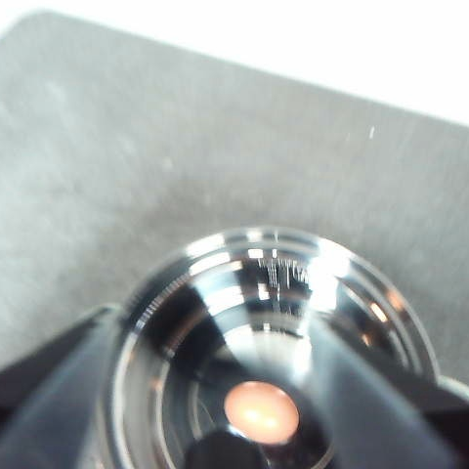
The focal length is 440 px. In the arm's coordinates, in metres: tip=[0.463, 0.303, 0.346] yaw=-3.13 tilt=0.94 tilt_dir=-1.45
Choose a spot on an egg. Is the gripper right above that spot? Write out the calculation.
Egg: pixel (260, 411)
Spot straight below the gripper: (260, 444)
Offset right in the picture ≈ 0.001 m
Offset up in the picture ≈ 0.026 m
Picture right, in the arm's axes = (cos(yaw), sin(yaw)) = (cos(-3.13), sin(-3.13)) = (-1.000, -0.012)
Picture up, in the arm's axes = (-sin(yaw), cos(yaw)) = (0.012, -1.000)
Move = offset right * picture right + offset up * picture up = 0.001 * (-1.000, -0.012) + 0.026 * (0.012, -1.000) = (-0.001, -0.026) m
New position = tip + move = (0.463, 0.303) + (-0.001, -0.026) = (0.462, 0.277) m
Distance to move = sqrt((-0.001)^2 + (-0.026)^2) = 0.026 m
Lined up (within 0.02 m)? 0.026 >= 0.02, so no
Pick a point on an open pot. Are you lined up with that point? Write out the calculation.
Open pot: pixel (277, 333)
Spot straight below the gripper: (260, 444)
Offset right in the picture ≈ 0.021 m
Offset up in the picture ≈ 0.097 m
Picture right, in the arm's axes = (cos(yaw), sin(yaw)) = (cos(-3.13), sin(-3.13)) = (-1.000, -0.012)
Picture up, in the arm's axes = (-sin(yaw), cos(yaw)) = (0.012, -1.000)
Move = offset right * picture right + offset up * picture up = 0.021 * (-1.000, -0.012) + 0.097 * (0.012, -1.000) = (-0.020, -0.097) m
New position = tip + move = (0.463, 0.303) + (-0.020, -0.097) = (0.443, 0.206) m
Distance to move = sqrt((-0.020)^2 + (-0.097)^2) = 0.099 m
Lined up (within 0.02 m)? 0.099 >= 0.02, so no
